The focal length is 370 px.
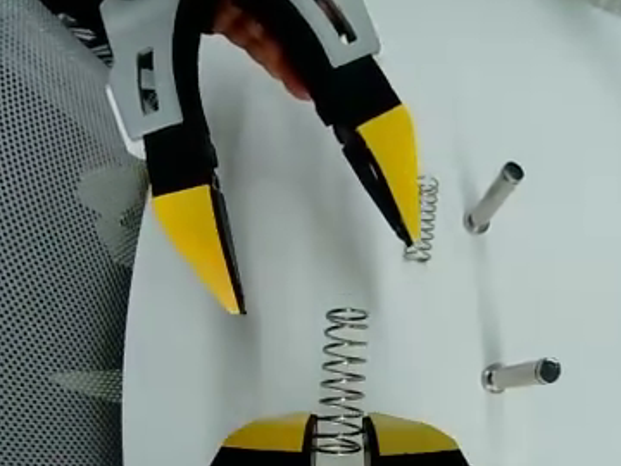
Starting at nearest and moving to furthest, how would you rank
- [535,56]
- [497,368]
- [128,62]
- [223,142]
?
[128,62] < [497,368] < [223,142] < [535,56]

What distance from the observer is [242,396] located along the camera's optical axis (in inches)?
6.86

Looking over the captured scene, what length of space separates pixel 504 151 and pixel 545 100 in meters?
0.100

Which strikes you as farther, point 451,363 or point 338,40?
point 451,363

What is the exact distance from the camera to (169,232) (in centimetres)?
11.5

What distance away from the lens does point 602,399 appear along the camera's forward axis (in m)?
0.158

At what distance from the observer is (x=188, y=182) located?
112 millimetres

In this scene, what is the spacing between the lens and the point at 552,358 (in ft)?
0.572

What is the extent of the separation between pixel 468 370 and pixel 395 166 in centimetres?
12.4

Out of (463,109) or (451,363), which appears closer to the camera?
(451,363)

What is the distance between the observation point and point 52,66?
175mm

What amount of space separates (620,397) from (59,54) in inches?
16.98

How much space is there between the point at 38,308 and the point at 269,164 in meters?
0.176

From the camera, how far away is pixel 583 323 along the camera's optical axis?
18.3cm

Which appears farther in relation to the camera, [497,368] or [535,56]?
[535,56]

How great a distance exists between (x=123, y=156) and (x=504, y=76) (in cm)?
33.4

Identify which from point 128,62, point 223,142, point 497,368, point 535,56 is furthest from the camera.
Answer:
point 535,56

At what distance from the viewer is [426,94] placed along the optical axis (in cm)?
27.4

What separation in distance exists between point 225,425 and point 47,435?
11.6 cm

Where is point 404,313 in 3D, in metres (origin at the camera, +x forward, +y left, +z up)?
(0.193, -0.052, -0.044)

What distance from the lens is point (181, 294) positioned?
7.99 inches

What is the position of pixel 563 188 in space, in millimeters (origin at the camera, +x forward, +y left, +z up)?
(232, -193, 39)

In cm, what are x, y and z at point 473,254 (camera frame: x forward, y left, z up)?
(20.8, -10.0, -1.2)
